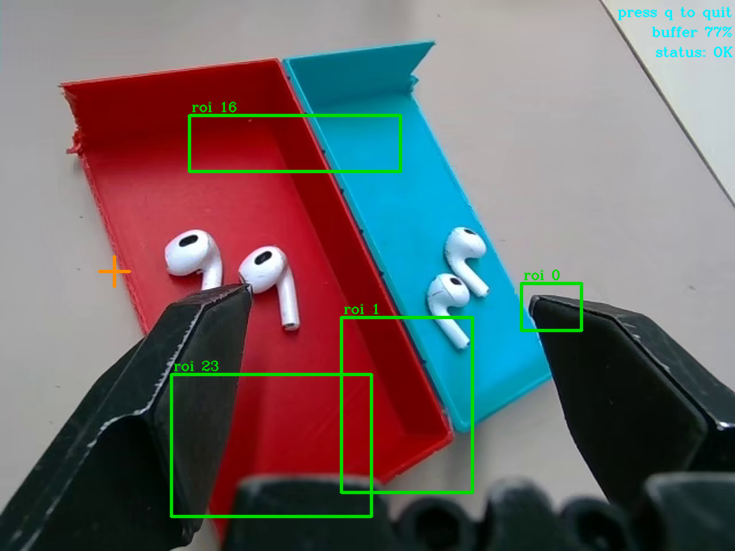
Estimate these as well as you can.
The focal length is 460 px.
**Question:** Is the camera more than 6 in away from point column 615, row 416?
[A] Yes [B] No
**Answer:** B

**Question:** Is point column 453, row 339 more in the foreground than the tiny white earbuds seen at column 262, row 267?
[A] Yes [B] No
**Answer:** B

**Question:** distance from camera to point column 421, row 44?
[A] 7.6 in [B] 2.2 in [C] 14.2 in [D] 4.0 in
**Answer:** A

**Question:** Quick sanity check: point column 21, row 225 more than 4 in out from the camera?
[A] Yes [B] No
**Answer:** A

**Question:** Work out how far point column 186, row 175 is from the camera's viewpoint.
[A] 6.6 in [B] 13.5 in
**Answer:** A

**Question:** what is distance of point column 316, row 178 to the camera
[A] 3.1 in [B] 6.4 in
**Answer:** B

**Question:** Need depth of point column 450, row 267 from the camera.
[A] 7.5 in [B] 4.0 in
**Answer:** A

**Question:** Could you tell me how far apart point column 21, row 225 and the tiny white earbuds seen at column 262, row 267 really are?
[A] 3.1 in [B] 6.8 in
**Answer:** A

